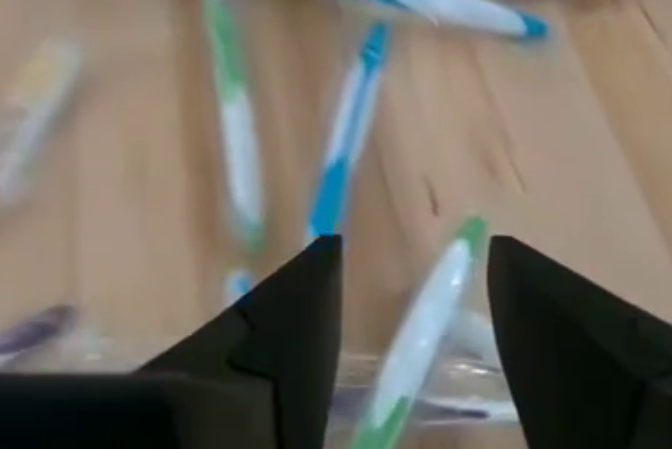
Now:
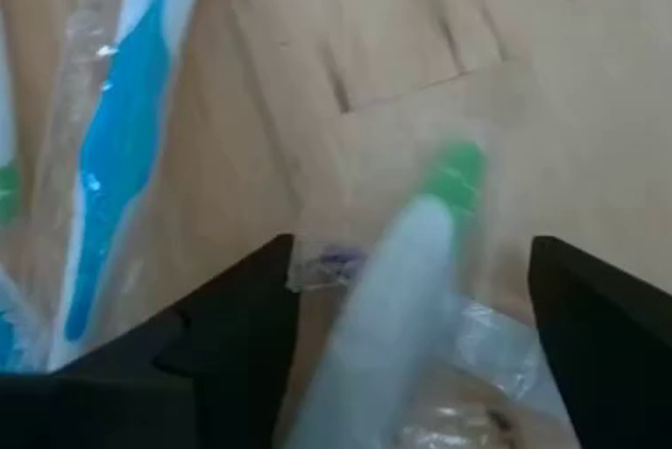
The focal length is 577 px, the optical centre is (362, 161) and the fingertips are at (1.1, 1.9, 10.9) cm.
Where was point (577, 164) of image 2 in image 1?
[561, 249]
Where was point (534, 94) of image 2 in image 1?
[540, 211]
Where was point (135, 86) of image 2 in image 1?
[333, 193]
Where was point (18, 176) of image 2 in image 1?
[264, 231]
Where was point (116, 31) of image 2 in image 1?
[322, 165]
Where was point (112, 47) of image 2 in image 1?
[316, 174]
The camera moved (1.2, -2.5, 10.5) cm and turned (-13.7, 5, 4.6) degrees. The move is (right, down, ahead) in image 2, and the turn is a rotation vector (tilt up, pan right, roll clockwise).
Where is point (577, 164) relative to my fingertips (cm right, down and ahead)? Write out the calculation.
Same point in image 1: (561, 249)
Lens distortion: small
Without the rotation = (561, 249) rotated by (13.7, -5, -4.6) degrees = (506, 96)
Disparity in x = 506 - 577 = -71 px
Pixels from centre = 506 - 362 = 144 px
Depth = (focal length * move right - pixels from centre * move ahead) / disparity = (577 * 1.2 - 144 * 10.5) / (-71) = (692.4 - 1512) / (-71) = -819.6 / (-71) = 11.5 cm
Right of the camera = (x - centre x) * depth / focal length = (577 - 362) * 11.5 / 577 = 4.3 cm
Down from the camera = (y - centre y) * depth / focal length = (164 - 161) * 11.5 / 577 = 0.1 cm
From the fingertips = (right, down, depth) - fingertips = (4.3, 0.1, 11.5) - (1.1, 1.9, 10.9) = (3.2, -1.8, 0.6) cm
Between the fingers? maybe
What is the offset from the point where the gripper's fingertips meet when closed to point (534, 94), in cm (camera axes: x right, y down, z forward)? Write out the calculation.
Same point in image 1: (540, 211)
Lens distortion: small
Without the rotation = (540, 211) rotated by (13.7, -5, -4.6) degrees = (485, 60)
Disparity in x = 485 - 534 = -49 px
Pixels from centre = 485 - 362 = 123 px
Depth = (focal length * move right - pixels from centre * move ahead) / disparity = (577 * 1.2 - 123 * 10.5) / (-49) = (692.4 - 1291.5) / (-49) = -599.1 / (-49) = 12.2 cm
Right of the camera = (x - centre x) * depth / focal length = (534 - 362) * 12.2 / 577 = 3.6 cm
Down from the camera = (y - centre y) * depth / focal length = (94 - 161) * 12.2 / 577 = -1.4 cm
From the fingertips = (right, down, depth) - fingertips = (3.6, -1.4, 12.2) - (1.1, 1.9, 10.9) = (2.5, -3.3, 1.3) cm
Between the fingers? no
